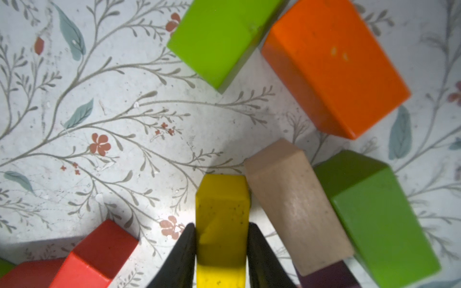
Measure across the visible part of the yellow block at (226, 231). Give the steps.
True size ≈ 2.6 cm
Edges: (196, 231), (247, 231)
Size in pixels = 247 − 196 = 51 px
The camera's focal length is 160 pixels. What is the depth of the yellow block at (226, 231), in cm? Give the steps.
Distance = focal length × true size / size in pixels = 160 × 2.6 / 51 = 8.2 cm
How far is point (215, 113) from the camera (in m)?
0.104
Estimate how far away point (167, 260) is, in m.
0.068
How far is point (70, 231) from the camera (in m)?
0.127
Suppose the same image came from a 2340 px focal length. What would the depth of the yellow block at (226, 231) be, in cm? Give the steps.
Distance = focal length × true size / size in pixels = 2340 × 2.6 / 51 = 119.3 cm
